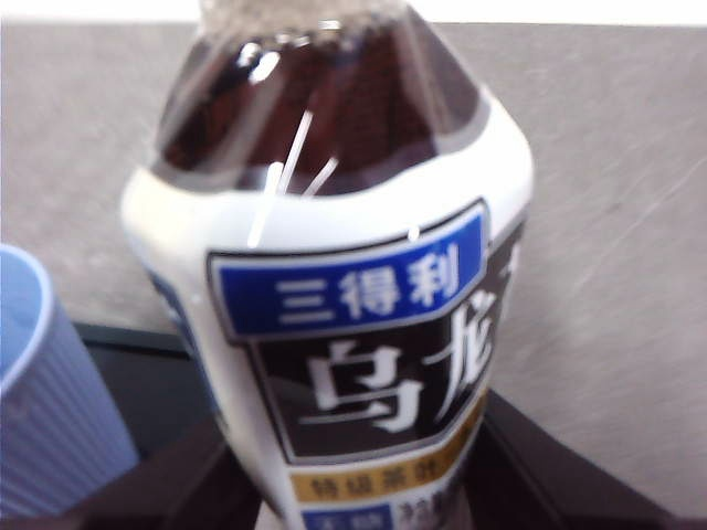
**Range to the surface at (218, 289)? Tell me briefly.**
6.5 cm or so.

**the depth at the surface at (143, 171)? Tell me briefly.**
It's roughly 7.4 cm from the lens.

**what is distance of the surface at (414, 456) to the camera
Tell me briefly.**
It's about 7.9 cm away.

